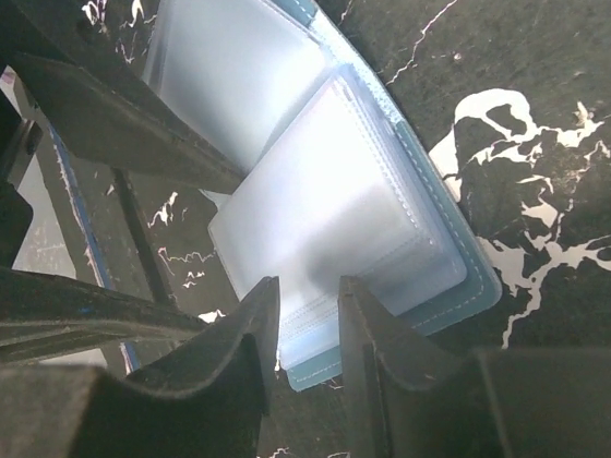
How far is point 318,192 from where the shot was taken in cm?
15.3

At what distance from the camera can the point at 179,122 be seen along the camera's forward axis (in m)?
0.17

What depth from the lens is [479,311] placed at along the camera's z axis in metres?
0.13

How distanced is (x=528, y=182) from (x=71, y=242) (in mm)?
367

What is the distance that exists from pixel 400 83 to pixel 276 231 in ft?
0.22

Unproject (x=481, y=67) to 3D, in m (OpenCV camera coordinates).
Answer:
(0.045, -0.042, 0.119)

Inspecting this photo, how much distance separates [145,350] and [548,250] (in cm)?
28.0

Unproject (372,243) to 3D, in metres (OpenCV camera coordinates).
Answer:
(0.020, 0.004, 0.141)

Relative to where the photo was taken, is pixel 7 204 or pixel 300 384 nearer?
pixel 7 204

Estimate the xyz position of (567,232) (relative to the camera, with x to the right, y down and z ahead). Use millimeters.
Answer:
(63, 1, 112)

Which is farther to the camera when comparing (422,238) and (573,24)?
(422,238)

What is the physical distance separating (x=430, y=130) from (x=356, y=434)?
0.272ft

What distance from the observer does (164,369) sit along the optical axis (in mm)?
76

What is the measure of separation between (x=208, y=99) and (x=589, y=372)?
18.5 centimetres

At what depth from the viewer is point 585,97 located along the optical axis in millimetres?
104

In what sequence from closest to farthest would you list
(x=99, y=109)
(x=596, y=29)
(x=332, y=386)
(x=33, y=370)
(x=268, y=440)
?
(x=33, y=370)
(x=596, y=29)
(x=99, y=109)
(x=332, y=386)
(x=268, y=440)

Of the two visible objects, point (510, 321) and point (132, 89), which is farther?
point (132, 89)

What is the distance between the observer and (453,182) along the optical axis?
132mm

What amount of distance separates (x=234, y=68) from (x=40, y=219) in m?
0.35

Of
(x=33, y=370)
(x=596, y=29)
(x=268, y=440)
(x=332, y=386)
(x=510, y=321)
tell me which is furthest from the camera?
(x=268, y=440)

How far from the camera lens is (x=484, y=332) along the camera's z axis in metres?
0.13

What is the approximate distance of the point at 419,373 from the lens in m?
0.07

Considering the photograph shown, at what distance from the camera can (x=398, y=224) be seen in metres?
0.13
